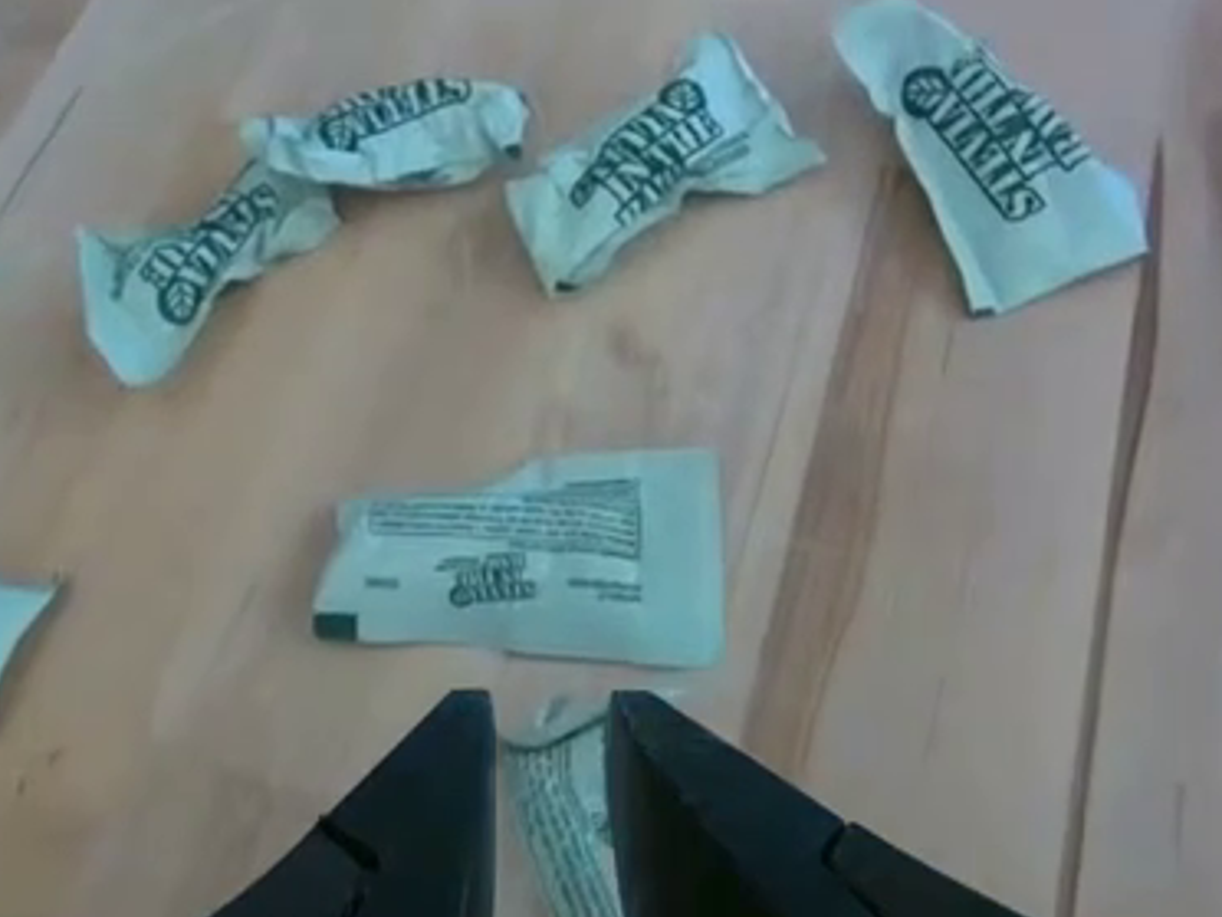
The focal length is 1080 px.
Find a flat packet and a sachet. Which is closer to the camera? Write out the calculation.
Flat packet: at (527, 550), depth ≈ 16.2 cm
Sachet: at (573, 869), depth ≈ 13.8 cm
Comparison: 13.8 < 16.2
Answer: sachet
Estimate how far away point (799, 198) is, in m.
0.189
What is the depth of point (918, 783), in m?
0.145
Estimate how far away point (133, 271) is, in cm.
18.9
